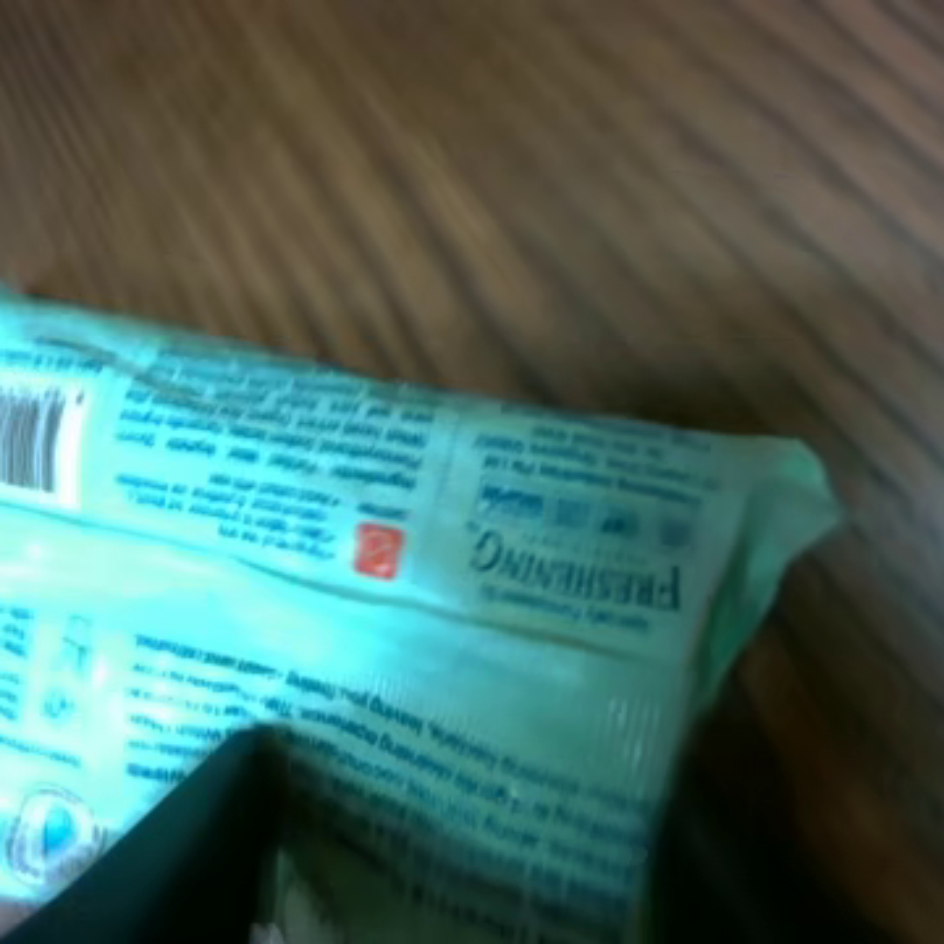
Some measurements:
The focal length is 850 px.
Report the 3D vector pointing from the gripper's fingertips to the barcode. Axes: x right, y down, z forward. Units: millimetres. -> -56, -39, 11
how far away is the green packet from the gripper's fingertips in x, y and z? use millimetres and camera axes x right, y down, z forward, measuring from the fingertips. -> -2, -24, -10
